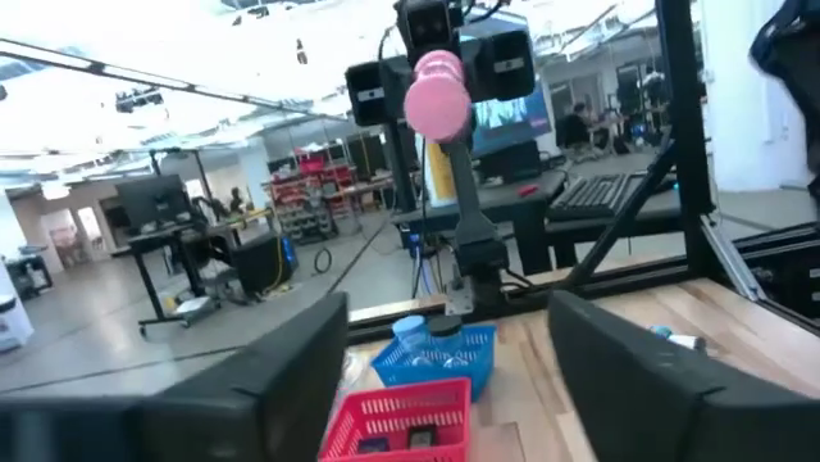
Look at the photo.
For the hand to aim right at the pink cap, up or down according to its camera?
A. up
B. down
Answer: A
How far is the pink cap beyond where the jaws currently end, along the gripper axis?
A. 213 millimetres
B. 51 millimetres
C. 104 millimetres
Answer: A
